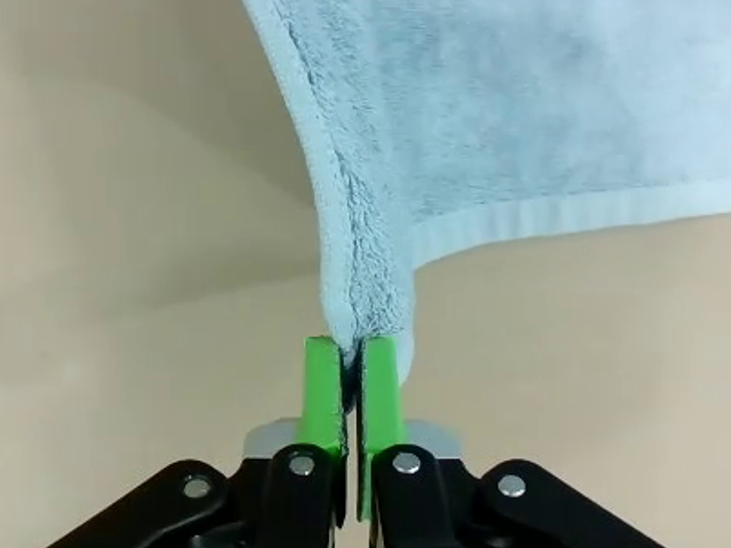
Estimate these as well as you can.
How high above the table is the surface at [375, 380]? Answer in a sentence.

Its height is 0.125m.

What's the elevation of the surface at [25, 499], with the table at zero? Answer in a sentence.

Its height is 0.000m.

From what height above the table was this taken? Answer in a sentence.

It's 0.225m up.

